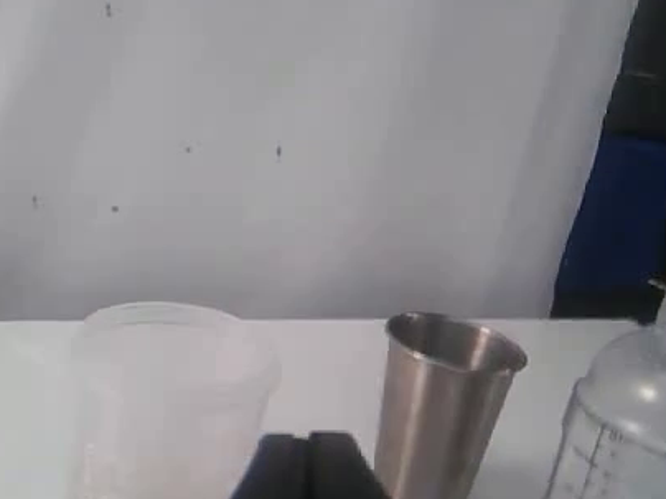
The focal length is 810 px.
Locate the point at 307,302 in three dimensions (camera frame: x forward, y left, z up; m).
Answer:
(0.890, 0.028, -0.058)

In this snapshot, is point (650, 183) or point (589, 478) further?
point (650, 183)

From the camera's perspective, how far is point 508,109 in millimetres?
909

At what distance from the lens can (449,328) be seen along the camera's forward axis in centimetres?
53.1

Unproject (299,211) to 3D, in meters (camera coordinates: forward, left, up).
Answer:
(0.843, 0.035, 0.039)

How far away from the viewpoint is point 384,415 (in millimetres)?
509

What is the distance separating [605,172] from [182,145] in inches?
39.64

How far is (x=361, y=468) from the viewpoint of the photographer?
10.3 cm

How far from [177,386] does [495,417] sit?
216 mm

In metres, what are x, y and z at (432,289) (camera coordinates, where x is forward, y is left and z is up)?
(0.957, -0.117, -0.047)

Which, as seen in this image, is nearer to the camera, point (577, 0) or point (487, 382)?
point (487, 382)

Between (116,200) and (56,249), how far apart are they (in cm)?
7.1

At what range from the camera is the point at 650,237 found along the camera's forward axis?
1.657 metres

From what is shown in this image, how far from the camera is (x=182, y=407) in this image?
1.152ft

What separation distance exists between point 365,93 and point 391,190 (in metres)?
0.113

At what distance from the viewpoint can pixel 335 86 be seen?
0.809 metres

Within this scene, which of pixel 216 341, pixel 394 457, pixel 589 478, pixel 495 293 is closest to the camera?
pixel 589 478

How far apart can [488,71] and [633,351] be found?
59.4 cm

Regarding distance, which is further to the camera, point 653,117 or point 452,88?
point 653,117

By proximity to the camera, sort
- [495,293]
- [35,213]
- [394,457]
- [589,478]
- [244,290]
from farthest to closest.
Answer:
[495,293], [244,290], [35,213], [394,457], [589,478]

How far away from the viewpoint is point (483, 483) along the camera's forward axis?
587mm

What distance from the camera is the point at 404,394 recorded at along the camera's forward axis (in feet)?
1.579

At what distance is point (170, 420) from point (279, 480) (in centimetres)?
26.7
